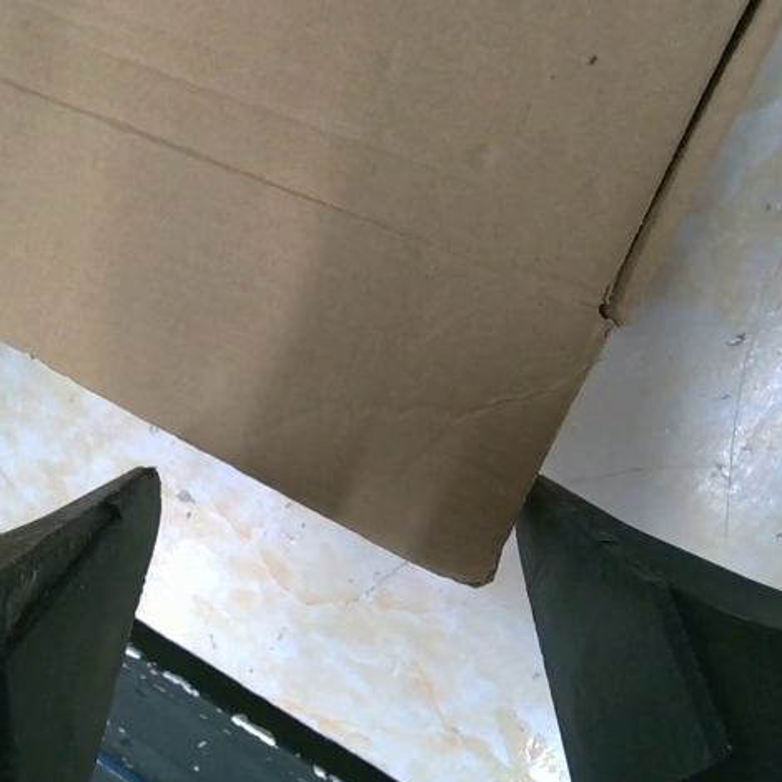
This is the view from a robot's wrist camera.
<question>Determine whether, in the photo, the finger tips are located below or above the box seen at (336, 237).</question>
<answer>Below.</answer>
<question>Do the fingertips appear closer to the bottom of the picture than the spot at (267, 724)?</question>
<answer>No.</answer>
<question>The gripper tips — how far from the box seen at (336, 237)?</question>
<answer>About 2.3 inches.</answer>
